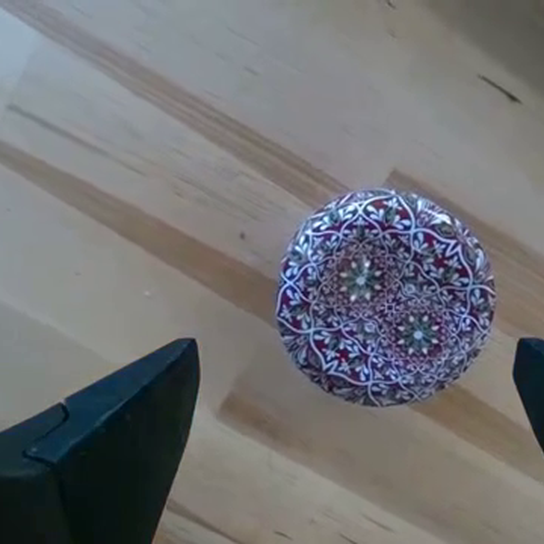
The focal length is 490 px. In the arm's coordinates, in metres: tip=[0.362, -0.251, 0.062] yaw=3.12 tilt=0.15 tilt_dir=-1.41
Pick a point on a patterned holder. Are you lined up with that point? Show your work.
Patterned holder: pixel (386, 295)
Spot straight below the gripper: (361, 316)
Gap right in the image ≈ 0.007 m
Gap up in the image ≈ 0.006 m
Image right, in the arm's axes = (cos(yaw), sin(yaw)) = (cos(3.12), sin(3.12)) = (-1.000, 0.022)
Image up, in the arm's axes = (-sin(yaw), cos(yaw)) = (-0.022, -1.000)
Move = gap right × image right + gap up × image up = 0.007 × (-1.000, 0.022) + 0.006 × (-0.022, -1.000) = (-0.007, -0.006) m
Goal = tip + move = (0.362, -0.251) + (-0.007, -0.006) = (0.355, -0.257) m
Distance to move = √((-0.007)² + (-0.006)²) = 0.009 m
Lined up (within 0.02 m)? 0.009 < 0.02, so yes
